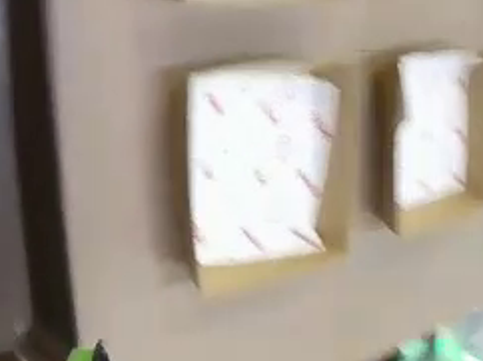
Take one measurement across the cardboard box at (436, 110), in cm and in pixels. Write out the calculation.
Actual size ≈ 15.9 cm
Edge pixels: (435, 46), (438, 226)
Apparent size = √((438 - 435)² + (226 - 46)²) = 180 px
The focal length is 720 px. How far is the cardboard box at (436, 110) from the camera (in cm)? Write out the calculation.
Distance from the camera = focal length · actual size / apparent size = 720 · 15.9 / 180 = 63.6 cm
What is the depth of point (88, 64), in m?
0.41
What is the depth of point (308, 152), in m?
0.53
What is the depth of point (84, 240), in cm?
42.2
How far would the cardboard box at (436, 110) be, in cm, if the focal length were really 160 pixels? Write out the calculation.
Distance from the camera = focal length · actual size / apparent size = 160 · 15.9 / 180 = 14.1 cm
